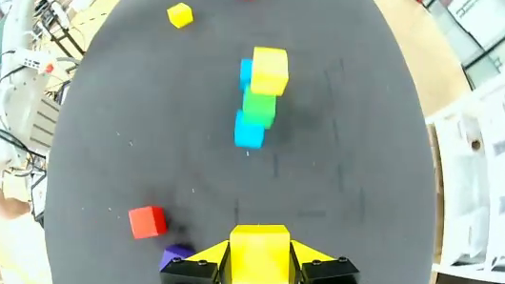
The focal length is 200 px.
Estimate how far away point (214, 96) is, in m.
0.239
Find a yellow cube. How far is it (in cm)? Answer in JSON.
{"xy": [271, 62], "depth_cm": 15.7}
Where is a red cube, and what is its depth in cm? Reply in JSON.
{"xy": [148, 220], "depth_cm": 17.5}
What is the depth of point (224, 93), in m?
0.241
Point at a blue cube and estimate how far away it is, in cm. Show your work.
Position in the image: (249, 134)
Edge pixels: (235, 128), (264, 131)
Apparent size = sqrt((264 - 235)^2 + (131 - 128)^2) = 29 px
Real size: about 3.0 cm
Distance from the camera = focal length * real size / apparent size = 200 * 3.0 / 29 = 20.7 cm
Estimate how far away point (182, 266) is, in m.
0.076
